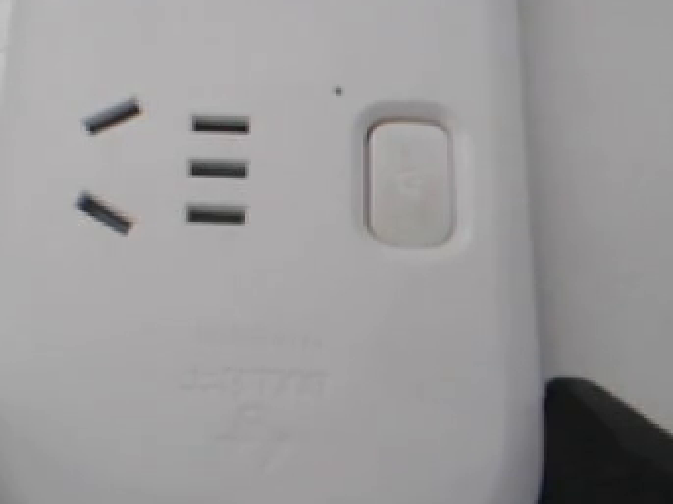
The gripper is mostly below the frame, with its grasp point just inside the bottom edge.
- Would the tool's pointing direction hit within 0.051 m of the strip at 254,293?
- yes
